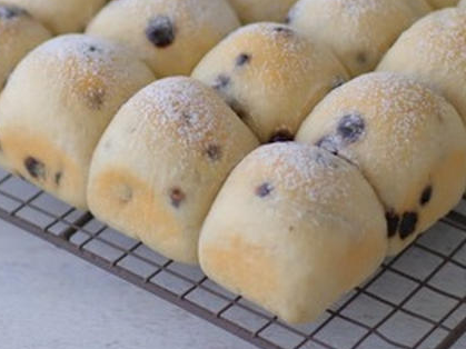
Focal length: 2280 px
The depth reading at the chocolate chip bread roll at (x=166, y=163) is 26.0 inches.
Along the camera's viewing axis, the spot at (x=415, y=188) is 25.9 inches out.
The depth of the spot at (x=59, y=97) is 27.0 inches.
